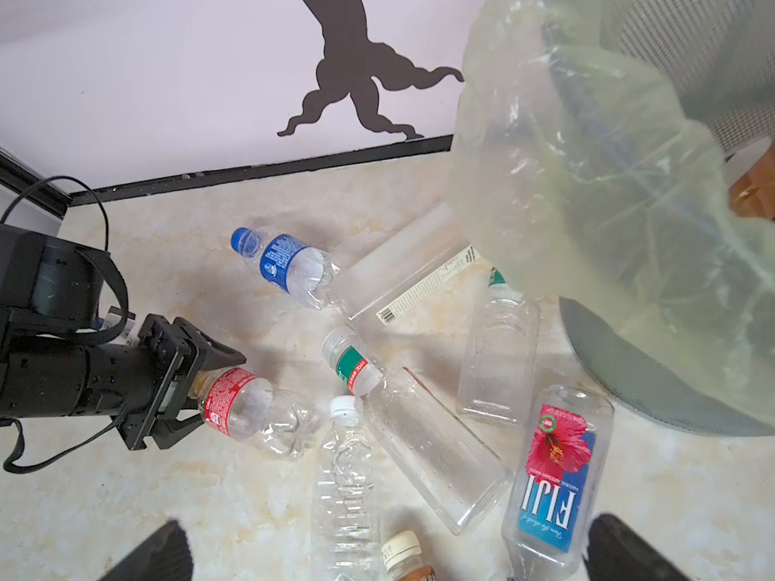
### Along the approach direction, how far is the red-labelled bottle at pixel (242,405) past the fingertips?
23.5 centimeters

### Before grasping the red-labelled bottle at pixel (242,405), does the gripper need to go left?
yes

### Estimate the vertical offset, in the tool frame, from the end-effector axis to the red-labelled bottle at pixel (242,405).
down by 15.6 centimeters

